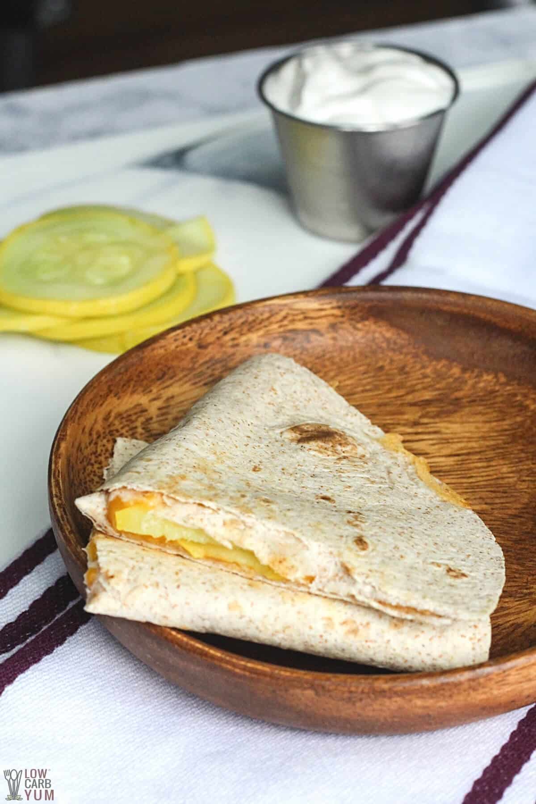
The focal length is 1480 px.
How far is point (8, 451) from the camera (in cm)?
40.9
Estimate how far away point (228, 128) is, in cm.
58.1
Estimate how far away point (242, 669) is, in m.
0.306
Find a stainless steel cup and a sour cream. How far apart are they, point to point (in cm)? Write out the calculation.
Stainless steel cup: at (355, 164), depth ≈ 47.7 cm
Sour cream: at (359, 86), depth ≈ 47.9 cm
Difference across the image ≈ 2.6 cm
Depth difference = 47.9 − 47.7 = 0.2 cm
Distance = √(difference across the image² + depth difference²) = √(2.6² + 0.2²) = 2.6 cm
